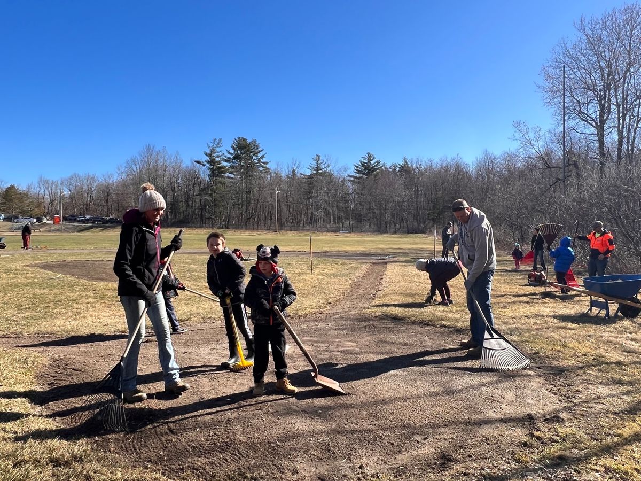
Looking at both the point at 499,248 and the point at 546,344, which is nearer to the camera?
the point at 546,344

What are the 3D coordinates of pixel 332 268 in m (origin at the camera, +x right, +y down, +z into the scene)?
(0.52, 1.21, 17.77)

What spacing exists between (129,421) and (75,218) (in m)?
87.4

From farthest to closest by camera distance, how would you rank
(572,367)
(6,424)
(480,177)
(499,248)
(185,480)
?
(480,177), (499,248), (572,367), (6,424), (185,480)

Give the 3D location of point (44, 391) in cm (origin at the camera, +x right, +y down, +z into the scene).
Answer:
(-294, 161, 440)

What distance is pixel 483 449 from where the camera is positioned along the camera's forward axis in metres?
3.27

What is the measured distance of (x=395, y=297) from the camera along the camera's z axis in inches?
414

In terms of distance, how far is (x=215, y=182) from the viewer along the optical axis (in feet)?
248

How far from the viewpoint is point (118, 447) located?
3303 millimetres

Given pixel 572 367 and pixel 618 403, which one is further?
pixel 572 367

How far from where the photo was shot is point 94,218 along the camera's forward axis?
76875mm

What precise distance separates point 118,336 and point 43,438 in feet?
12.4

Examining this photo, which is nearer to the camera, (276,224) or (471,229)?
(471,229)

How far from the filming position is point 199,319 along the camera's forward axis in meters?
8.27

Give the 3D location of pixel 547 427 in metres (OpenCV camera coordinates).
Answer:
(1.99, 1.64, 3.62)

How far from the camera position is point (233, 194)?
77.1 metres

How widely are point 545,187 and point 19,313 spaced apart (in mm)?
30713

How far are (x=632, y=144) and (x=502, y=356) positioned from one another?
26.9 m

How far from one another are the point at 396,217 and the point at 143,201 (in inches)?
2933

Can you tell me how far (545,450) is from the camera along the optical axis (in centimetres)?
323

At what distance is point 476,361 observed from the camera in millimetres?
5480

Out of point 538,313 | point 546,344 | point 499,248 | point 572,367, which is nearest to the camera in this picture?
point 572,367

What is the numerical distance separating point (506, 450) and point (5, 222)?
9074 cm
